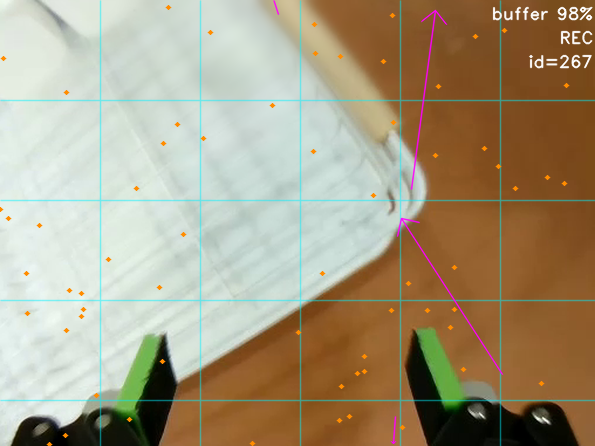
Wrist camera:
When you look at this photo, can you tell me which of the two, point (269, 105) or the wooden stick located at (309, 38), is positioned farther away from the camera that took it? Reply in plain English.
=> point (269, 105)
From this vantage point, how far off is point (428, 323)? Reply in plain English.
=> It's about 27.9 centimeters away.
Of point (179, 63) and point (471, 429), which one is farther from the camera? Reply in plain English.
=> Point (179, 63), by depth.
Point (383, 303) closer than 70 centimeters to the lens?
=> yes
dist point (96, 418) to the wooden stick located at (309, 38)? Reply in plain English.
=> Somewhere around 15.5 centimeters.
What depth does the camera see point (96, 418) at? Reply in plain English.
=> It's about 8.7 centimeters away.
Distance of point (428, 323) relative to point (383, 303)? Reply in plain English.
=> Roughly 3.5 centimeters in a straight line.
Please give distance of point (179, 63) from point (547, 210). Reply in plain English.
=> My estimate is 30.8 centimeters.
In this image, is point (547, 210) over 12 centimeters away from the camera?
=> yes
